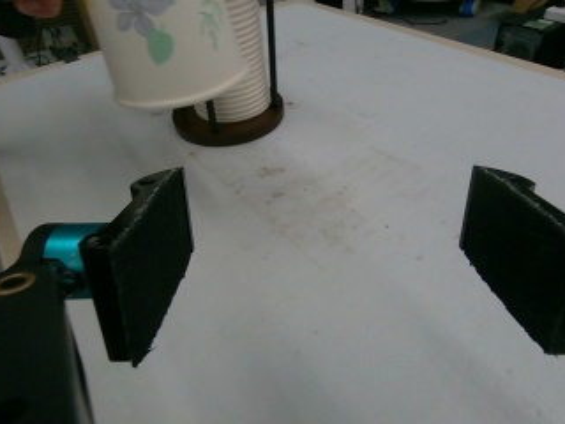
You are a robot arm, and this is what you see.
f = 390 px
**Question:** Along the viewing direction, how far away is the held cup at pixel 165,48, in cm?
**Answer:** Depth: 20.8 centimeters.

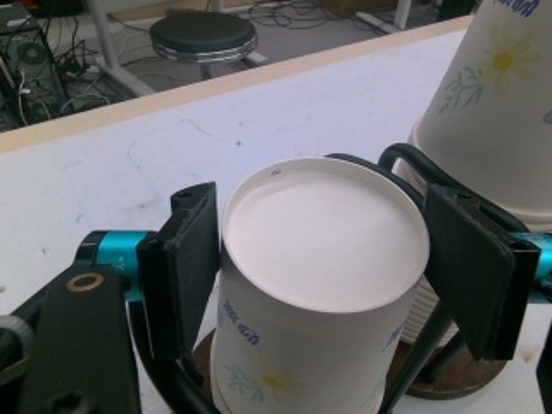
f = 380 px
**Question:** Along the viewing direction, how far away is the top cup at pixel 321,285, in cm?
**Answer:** Depth: 8.1 centimeters.

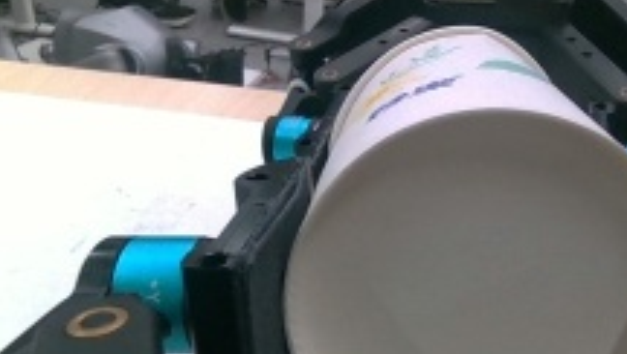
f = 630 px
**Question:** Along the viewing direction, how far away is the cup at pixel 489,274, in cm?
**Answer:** Depth: 7.9 centimeters.

